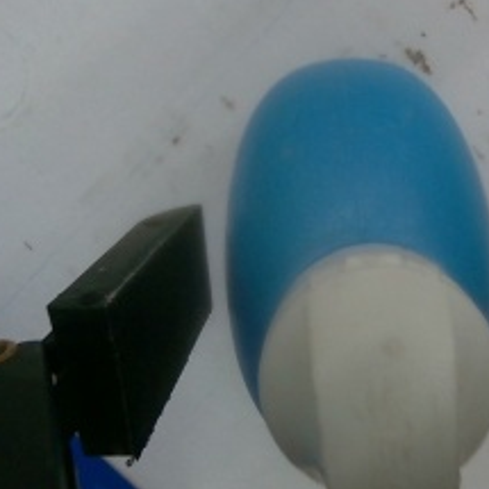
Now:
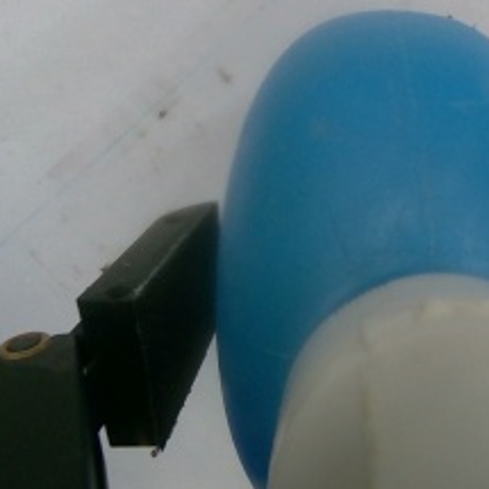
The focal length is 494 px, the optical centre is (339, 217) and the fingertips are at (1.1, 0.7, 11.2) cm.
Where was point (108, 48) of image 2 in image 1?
[125, 87]
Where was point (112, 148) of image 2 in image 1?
[134, 174]
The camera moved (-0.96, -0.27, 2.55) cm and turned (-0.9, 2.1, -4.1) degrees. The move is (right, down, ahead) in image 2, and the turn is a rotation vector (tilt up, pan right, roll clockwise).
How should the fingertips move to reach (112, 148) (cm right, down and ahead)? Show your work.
Same point in image 1: (134, 174)
Lens distortion: small
With the camera's turn undone = (134, 174) rotated by (0.9, -2.1, 4.1) degrees = (116, 150)
Disparity in x = 116 - 112 = 4 px, too small to triangulate
Depth by eye ≈ 21.5 cm
Right of the camera = (x - centre x) · depth / focal length = (112 - 339) · 21.5 / 494 = -9.9 cm
Down from the camera = (y - centre y) · depth / focal length = (148 - 217) · 21.5 / 494 = -3.0 cm
From the fingertips = (right, down, depth) - fingertips = (-9.9, -3.0, 21.5) - (1.1, 0.7, 11.2) = (-11.0, -3.7, 10.3) cm
Between the fingers? no
